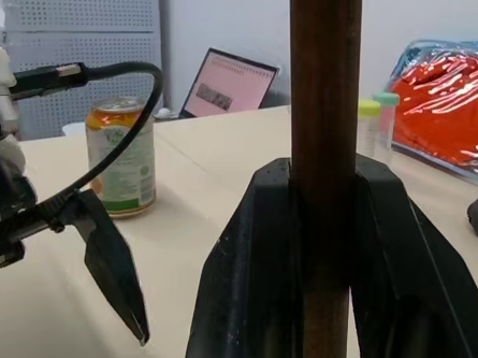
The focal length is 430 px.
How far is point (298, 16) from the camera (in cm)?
7.5
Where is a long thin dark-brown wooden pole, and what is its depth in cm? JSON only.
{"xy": [327, 88], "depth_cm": 7.5}
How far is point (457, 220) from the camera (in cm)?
46.1
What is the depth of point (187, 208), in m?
0.46
